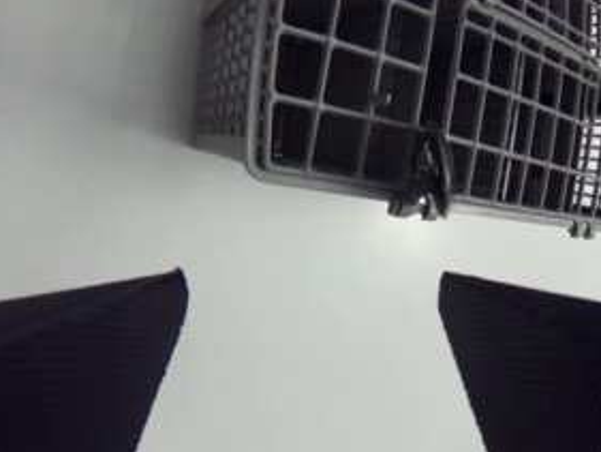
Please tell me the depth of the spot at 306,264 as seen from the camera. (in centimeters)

approximately 27.8 cm

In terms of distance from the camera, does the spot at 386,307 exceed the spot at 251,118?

yes

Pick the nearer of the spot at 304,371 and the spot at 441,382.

the spot at 304,371

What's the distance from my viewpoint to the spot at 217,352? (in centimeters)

approximately 26.7 cm

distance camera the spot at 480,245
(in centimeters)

approximately 32.9 cm

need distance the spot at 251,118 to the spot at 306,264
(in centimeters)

approximately 15.9 cm

